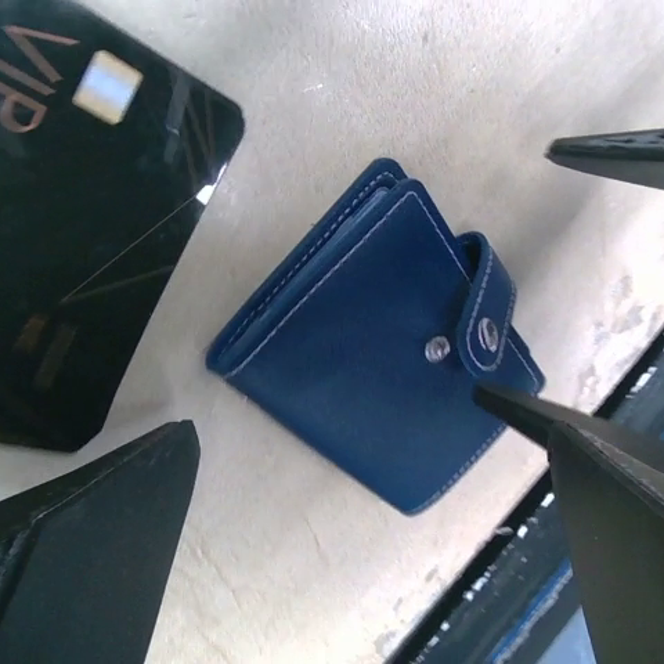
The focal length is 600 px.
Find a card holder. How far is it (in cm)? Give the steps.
Pixel: (357, 346)
Edges: (305, 442), (487, 241)
Apparent size = √((487 - 305)² + (442 - 241)²) = 271 px
Physical size ≈ 8.3 cm
Depth = focal length · physical size / apparent size = 600 · 8.3 / 271 = 18.4 cm
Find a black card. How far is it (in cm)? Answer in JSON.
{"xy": [61, 141], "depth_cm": 11.3}
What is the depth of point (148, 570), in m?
0.12
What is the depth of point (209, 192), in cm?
13.4
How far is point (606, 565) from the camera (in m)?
0.11
